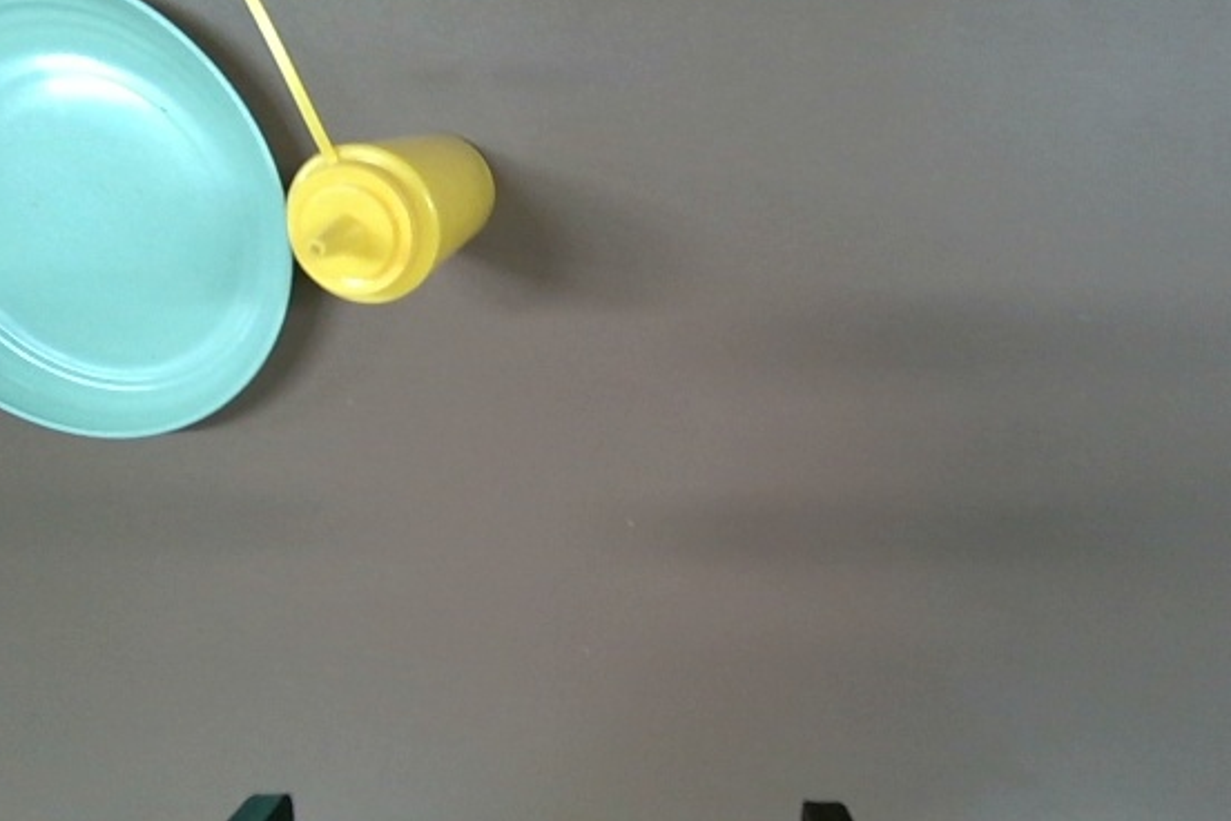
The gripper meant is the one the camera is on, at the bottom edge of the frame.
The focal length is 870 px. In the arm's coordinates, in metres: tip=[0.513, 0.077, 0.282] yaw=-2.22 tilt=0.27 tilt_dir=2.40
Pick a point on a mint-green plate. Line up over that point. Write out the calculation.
Mint-green plate: at (94, 266)
Spot straight below the gripper: (598, 408)
Gap right in the picture ≈ -0.236 m
Gap up in the picture ≈ 0.071 m
Picture right, in the arm's axes = (cos(yaw), sin(yaw)) = (cos(-2.22), sin(-2.22)) = (-0.605, -0.797)
Picture up, in the arm's axes = (-sin(yaw), cos(yaw)) = (0.797, -0.605)
Move = gap right · picture right + gap up · picture up = -0.236 · (-0.605, -0.797) + 0.071 · (0.797, -0.605) = (0.199, 0.145) m
New position = tip + move = (0.513, 0.077) + (0.199, 0.145) = (0.712, 0.222) m
Length of the move = √(0.199² + 0.145²) = 0.246 m
Lined up before the move (within 0.02 m)? 0.246 ≥ 0.02, so no
